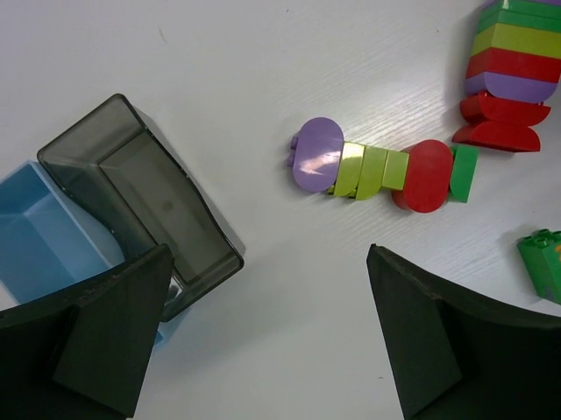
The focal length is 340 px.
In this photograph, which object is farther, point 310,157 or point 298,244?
point 298,244

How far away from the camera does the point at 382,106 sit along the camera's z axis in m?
0.319

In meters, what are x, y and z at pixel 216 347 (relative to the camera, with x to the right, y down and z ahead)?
(-0.065, 0.131, 0.327)

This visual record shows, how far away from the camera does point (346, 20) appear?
31.4 centimetres

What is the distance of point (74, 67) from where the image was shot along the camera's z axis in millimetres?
311

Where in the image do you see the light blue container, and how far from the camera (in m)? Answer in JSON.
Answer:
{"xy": [39, 236], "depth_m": 0.312}

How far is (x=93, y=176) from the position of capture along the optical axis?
1.015ft

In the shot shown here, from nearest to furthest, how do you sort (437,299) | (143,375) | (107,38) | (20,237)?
1. (437,299)
2. (143,375)
3. (20,237)
4. (107,38)

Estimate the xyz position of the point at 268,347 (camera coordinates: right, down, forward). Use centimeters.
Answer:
(-1.5, 13.2, 32.8)

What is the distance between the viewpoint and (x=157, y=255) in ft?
0.441

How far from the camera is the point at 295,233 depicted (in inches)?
12.72

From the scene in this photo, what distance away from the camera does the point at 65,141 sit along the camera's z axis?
257mm

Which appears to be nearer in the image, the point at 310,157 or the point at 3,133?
the point at 310,157

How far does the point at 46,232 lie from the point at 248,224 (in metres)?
0.186

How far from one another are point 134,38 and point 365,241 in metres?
0.285

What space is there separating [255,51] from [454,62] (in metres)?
0.186

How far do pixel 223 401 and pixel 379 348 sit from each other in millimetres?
160

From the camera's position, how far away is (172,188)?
12.51 inches

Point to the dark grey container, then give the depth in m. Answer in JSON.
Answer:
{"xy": [140, 201], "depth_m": 0.318}
